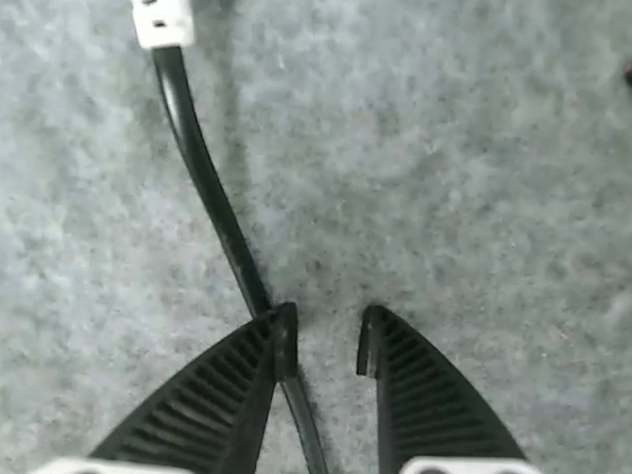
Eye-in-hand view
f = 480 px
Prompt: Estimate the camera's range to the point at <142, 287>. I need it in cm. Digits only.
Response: 11.9

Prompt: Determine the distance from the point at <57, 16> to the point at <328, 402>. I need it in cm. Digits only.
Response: 11.0

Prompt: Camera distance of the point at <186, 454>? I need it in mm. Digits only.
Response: 80

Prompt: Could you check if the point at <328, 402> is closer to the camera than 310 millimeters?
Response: yep

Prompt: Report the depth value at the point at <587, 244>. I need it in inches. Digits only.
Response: 4.4

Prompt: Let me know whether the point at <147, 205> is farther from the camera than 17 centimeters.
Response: nope

